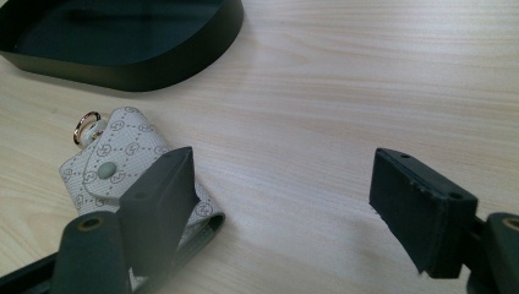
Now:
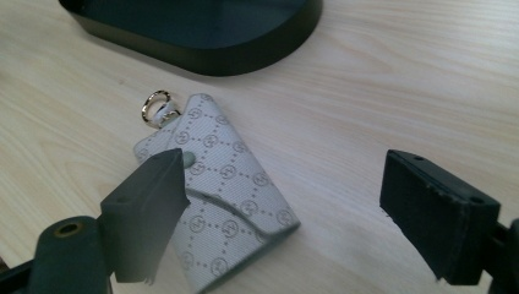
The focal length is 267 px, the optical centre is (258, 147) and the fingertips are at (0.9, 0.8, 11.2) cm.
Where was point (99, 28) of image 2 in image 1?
[32, 63]
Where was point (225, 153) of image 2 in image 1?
[147, 158]
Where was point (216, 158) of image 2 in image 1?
[137, 164]
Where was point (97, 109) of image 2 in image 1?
[28, 141]
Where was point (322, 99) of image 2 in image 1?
[246, 96]
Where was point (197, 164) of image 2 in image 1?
[118, 173]
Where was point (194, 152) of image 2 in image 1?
[114, 162]
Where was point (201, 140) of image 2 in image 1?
[123, 149]
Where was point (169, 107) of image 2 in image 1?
[99, 126]
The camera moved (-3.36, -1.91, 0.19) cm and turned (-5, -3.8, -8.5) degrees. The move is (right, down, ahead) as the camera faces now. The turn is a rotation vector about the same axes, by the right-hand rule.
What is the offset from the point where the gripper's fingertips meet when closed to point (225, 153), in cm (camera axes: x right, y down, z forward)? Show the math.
Match in image 1: (147, 158)
Lens distortion: small
With the camera's turn undone = (147, 158) rotated by (5, 3.8, 8.5) degrees = (168, 120)
Parallax in x = 168 - 225 = -57 px
Pixels from centre = 168 - 258 = -90 px
Depth = (focal length * move right - pixels from centre * move ahead) / parallax = (267 * (-3.36) - (-90) * 0.19) / (-57) = (-897.12 - (-17.1)) / (-57) = -880.02 / (-57) = 15.4 cm
Right of the camera = (x - centre x) * depth / focal length = (225 - 258) * 15.4 / 267 = -1.9 cm
Down from the camera = (y - centre y) * depth / focal length = (153 - 147) * 15.4 / 267 = 0.3 cm
From the fingertips = (right, down, depth) - fingertips = (-1.9, 0.3, 15.4) - (0.9, 0.8, 11.2) = (-2.8, -0.5, 4.2) cm
Between the fingers? no
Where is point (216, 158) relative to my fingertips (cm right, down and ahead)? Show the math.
Match in image 1: (137, 164)
Lens distortion: small
With the camera's turn undone = (137, 164) rotated by (5, 3.8, 8.5) degrees = (158, 124)
Parallax in x = 158 - 216 = -58 px
Pixels from centre = 158 - 258 = -100 px
Depth = (focal length * move right - pixels from centre * move ahead) / parallax = (267 * (-3.36) - (-100) * 0.19) / (-58) = (-897.12 - (-19)) / (-58) = -878.12 / (-58) = 15.1 cm
Right of the camera = (x - centre x) * depth / focal length = (216 - 258) * 15.1 / 267 = -2.4 cm
Down from the camera = (y - centre y) * depth / focal length = (158 - 147) * 15.1 / 267 = 0.6 cm
From the fingertips = (right, down, depth) - fingertips = (-2.4, 0.6, 15.1) - (0.9, 0.8, 11.2) = (-3.3, -0.2, 3.9) cm
Between the fingers? no
